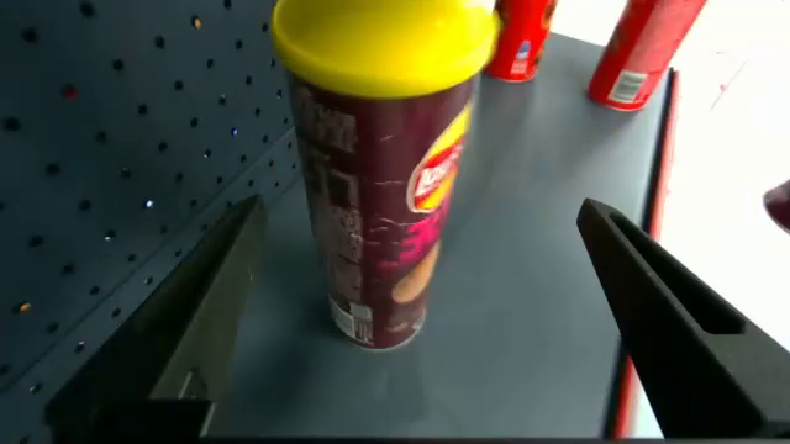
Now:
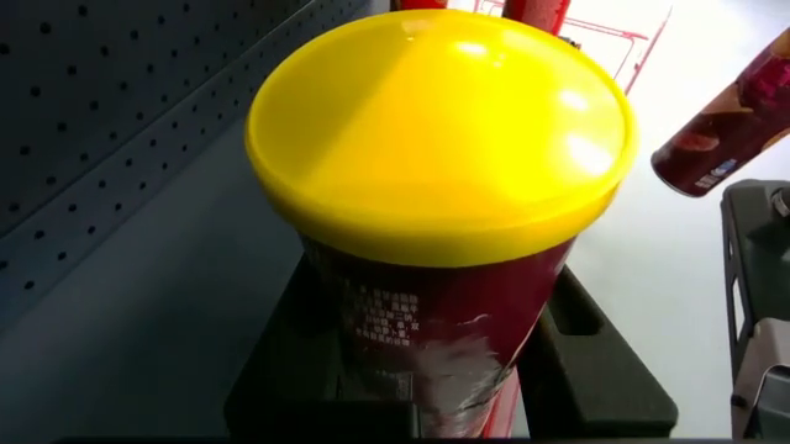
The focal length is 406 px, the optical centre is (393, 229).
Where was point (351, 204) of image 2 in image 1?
moved
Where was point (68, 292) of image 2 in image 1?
hidden
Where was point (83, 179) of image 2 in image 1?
[213, 199]
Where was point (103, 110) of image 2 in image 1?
[237, 134]
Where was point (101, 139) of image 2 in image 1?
[231, 161]
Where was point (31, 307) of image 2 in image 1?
hidden
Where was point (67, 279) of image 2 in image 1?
hidden
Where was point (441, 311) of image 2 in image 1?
on the gripper
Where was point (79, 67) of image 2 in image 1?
[226, 95]
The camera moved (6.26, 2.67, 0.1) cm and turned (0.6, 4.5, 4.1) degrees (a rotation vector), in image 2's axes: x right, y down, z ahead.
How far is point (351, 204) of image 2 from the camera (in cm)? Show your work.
Same point in image 1: it moved, so can't triangulate
Depth by eye ≈ 5.3 cm
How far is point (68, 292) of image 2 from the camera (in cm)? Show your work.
Same point in image 1: hidden, so can't triangulate
Depth by eye ≈ 28.3 cm
